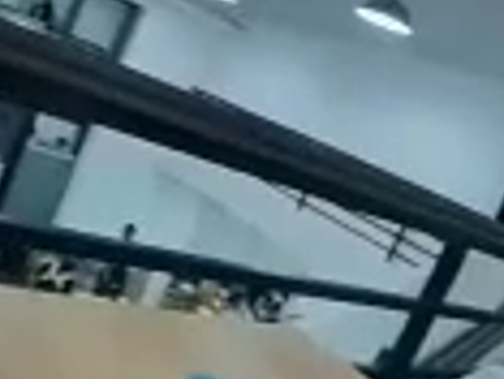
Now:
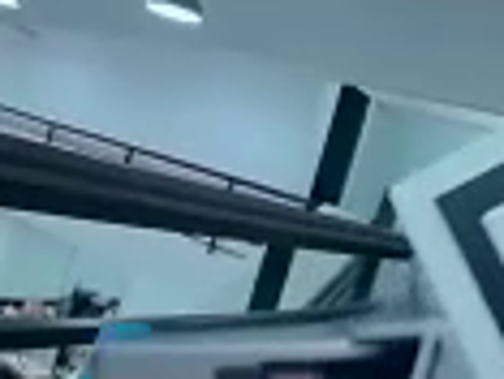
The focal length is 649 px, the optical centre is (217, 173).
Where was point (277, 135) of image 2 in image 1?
[473, 150]
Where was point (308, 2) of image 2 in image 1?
out of view
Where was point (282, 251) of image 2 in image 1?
[459, 252]
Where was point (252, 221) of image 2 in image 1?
[437, 219]
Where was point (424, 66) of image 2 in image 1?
out of view
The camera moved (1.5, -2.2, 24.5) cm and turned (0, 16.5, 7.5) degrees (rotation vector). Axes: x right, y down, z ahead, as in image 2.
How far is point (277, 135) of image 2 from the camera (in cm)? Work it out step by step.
Match in image 1: (473, 150)
Lens distortion: too large to triangulate
Depth by eye: about 640.0 cm
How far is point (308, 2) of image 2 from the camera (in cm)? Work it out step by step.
Match in image 1: out of view, so can't triangulate
Depth by eye: about 592.4 cm
